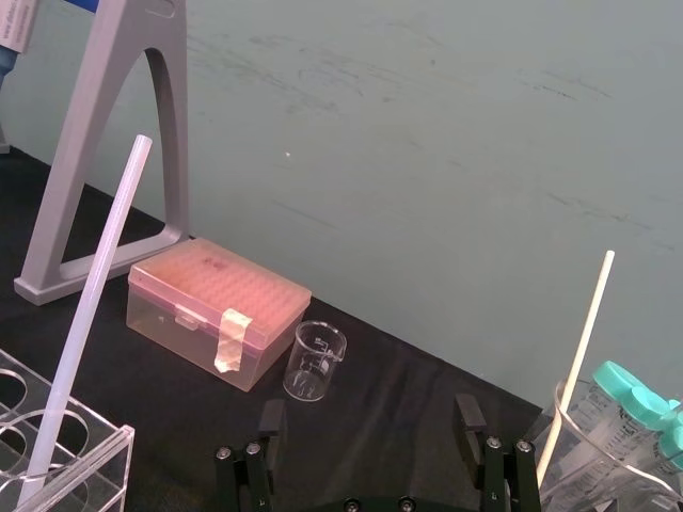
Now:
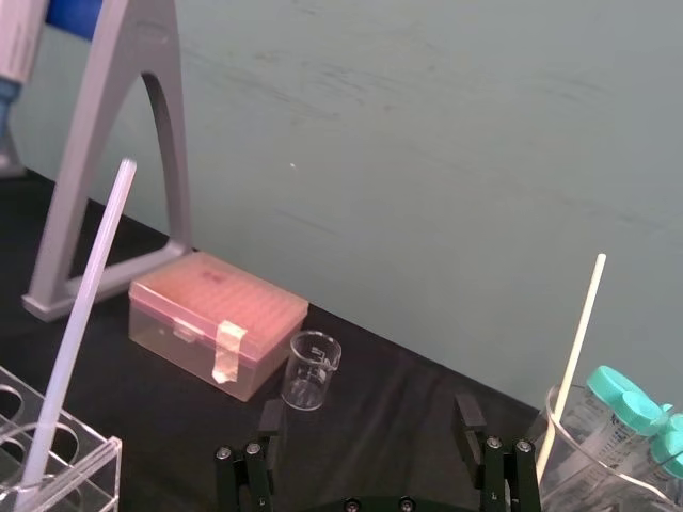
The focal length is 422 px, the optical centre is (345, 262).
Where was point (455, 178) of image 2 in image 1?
[452, 173]
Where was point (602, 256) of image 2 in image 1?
[611, 253]
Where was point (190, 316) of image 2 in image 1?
[193, 303]
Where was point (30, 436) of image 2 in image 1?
[32, 425]
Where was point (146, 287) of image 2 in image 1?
[146, 272]
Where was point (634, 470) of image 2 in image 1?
[640, 464]
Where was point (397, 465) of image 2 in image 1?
[400, 457]
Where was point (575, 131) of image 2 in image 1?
[573, 131]
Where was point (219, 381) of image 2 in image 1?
[221, 370]
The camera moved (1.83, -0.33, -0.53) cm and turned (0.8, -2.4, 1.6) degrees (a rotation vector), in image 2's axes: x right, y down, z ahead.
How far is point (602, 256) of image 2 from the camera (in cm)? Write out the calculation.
Match in image 1: (611, 253)
Lens distortion: small
With the camera's turn undone = (611, 253) rotated by (-0.8, 2.4, -1.6) degrees = (636, 251)
Disparity in x = 636 - 602 = 34 px
Pixels from centre = 636 - 345 = 291 px
Depth = (focal length * move right - pixels from centre * move ahead) / disparity = (422 * 1.83 - 291 * (-0.53)) / 34 = (772.26 - (-154.23)) / 34 = 926.49 / 34 = 27.2 cm
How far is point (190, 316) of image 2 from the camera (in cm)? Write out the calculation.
Match in image 1: (193, 303)
Lens distortion: small
With the camera's turn undone = (193, 303) rotated by (-0.8, 2.4, -1.6) degrees = (214, 312)
Disparity in x = 214 - 190 = 24 px
Pixels from centre = 214 - 345 = -131 px
Depth = (focal length * move right - pixels from centre * move ahead) / disparity = (422 * 1.83 - (-131) * (-0.53)) / 24 = (772.26 - 69.43) / 24 = 702.83 / 24 = 29.3 cm
